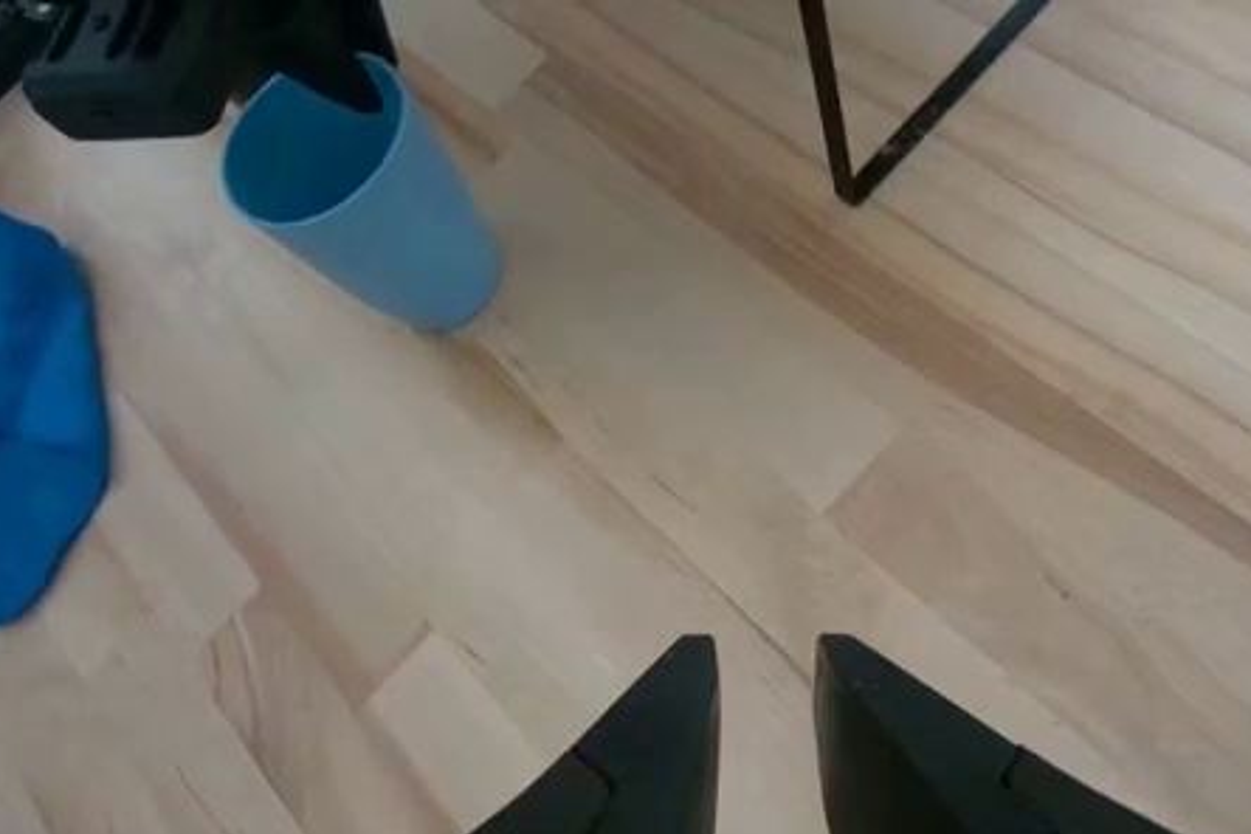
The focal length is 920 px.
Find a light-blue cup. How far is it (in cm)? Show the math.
Position in the image: (401, 266)
Endpoints: (318, 268), (426, 124)
Size in the image = √((426 - 318)² + (268 - 124)²) = 180 px
Real size ≈ 6.9 cm
Distance from the camera = focal length · real size / size in the image = 920 · 6.9 / 180 = 35.3 cm
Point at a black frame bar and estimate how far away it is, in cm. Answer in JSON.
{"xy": [852, 181], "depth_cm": 38.4}
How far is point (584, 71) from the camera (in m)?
0.451
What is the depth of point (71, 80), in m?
0.241
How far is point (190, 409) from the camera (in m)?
0.449
